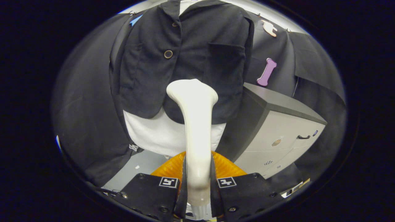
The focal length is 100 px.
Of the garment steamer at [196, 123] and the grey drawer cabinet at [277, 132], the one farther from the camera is the grey drawer cabinet.
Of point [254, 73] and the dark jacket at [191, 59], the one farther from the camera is point [254, 73].
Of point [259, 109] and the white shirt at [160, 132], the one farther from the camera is the white shirt at [160, 132].
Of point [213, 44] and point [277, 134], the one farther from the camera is point [277, 134].
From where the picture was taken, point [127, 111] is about 26.7 cm away.
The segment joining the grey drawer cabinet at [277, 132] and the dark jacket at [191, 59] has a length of 31.5 cm.
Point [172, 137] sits 30.1 cm from the camera.
